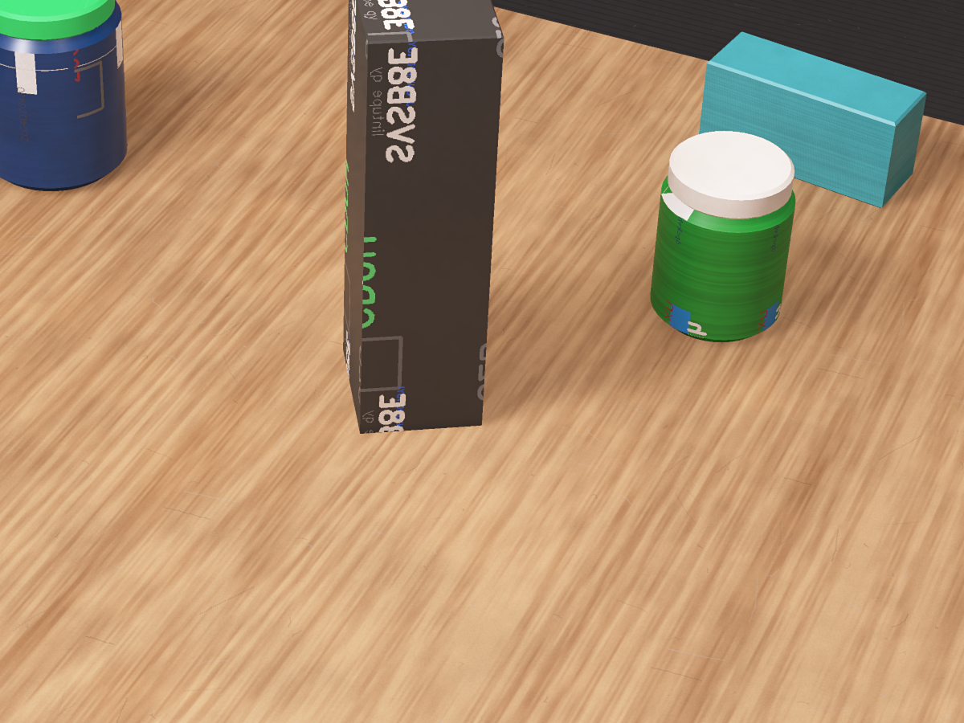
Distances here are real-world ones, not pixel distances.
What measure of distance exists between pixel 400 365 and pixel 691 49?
1.69 metres

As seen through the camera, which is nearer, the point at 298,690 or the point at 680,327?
the point at 298,690

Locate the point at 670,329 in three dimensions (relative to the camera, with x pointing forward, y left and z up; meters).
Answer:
(1.366, -0.100, 0.017)

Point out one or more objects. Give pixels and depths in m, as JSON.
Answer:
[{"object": "box", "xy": [419, 209], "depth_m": 1.207}]

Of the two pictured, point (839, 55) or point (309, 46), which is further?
point (839, 55)

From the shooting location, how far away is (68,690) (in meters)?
1.13

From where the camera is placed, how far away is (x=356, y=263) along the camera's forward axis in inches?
49.23

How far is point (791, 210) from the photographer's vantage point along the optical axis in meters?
1.33

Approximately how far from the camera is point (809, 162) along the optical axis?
1477 millimetres

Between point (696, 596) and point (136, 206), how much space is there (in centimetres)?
42.6

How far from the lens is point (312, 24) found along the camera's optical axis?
1.61m

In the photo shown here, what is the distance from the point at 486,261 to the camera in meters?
1.23

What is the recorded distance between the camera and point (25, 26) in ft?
4.52

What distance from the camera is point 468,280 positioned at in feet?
4.06

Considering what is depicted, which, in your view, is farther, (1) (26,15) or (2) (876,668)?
(1) (26,15)

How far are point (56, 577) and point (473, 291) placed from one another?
0.24 meters

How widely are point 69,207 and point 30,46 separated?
9.7cm

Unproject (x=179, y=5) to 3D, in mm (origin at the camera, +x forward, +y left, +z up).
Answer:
(1619, 191, 225)
